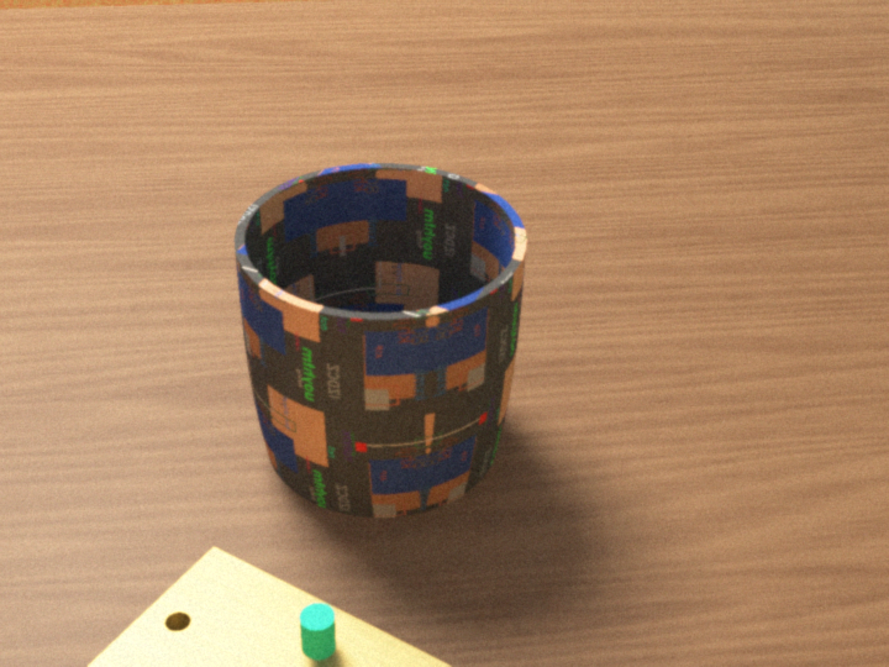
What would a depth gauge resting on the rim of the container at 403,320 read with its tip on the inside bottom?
0.084 m
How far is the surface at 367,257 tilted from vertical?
2°
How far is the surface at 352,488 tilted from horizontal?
83°
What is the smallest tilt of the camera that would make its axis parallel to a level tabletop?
36°
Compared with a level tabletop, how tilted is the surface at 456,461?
84°
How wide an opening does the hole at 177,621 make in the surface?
0.008 m
